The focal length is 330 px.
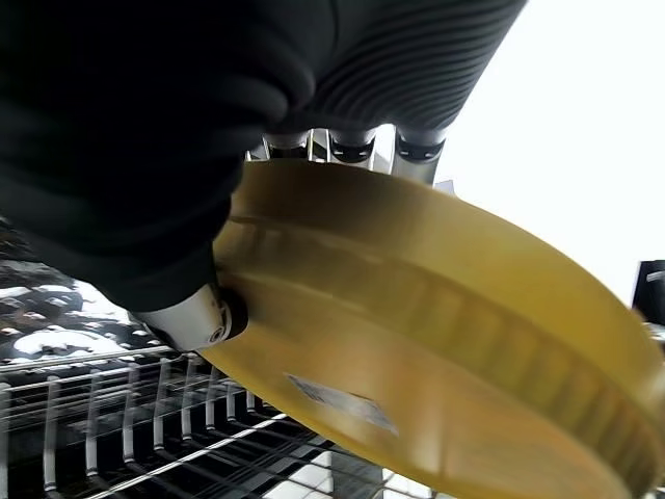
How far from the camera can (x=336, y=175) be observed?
0.285 ft

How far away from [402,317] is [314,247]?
2.7 cm

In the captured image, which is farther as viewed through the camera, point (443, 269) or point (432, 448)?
point (432, 448)

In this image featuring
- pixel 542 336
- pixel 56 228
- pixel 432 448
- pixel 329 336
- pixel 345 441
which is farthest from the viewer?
pixel 345 441

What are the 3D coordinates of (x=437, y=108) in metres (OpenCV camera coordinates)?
(0.029, -0.038, 0.080)

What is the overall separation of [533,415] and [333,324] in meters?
0.049

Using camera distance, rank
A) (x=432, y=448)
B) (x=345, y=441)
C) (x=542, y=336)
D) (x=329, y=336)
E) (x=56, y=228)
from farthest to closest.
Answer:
1. (x=345, y=441)
2. (x=432, y=448)
3. (x=329, y=336)
4. (x=542, y=336)
5. (x=56, y=228)

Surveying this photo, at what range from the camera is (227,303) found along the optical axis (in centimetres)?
9.8

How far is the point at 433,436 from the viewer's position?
0.132 meters

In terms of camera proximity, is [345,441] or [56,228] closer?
[56,228]

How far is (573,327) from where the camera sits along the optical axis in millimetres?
71

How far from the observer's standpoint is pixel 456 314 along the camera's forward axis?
71mm

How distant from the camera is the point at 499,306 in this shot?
0.070 m

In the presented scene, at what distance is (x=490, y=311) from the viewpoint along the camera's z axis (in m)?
0.070

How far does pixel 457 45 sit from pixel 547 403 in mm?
76

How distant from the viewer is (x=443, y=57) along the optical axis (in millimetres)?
63

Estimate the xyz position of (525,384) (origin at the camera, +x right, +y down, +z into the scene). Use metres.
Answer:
(0.045, 0.026, 0.071)

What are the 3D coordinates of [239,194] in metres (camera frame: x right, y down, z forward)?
(-0.022, -0.020, 0.092)

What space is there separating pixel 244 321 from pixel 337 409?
0.093 metres

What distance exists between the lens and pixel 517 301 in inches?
2.77

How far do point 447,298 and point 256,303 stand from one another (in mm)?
54

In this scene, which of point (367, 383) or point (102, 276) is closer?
point (102, 276)
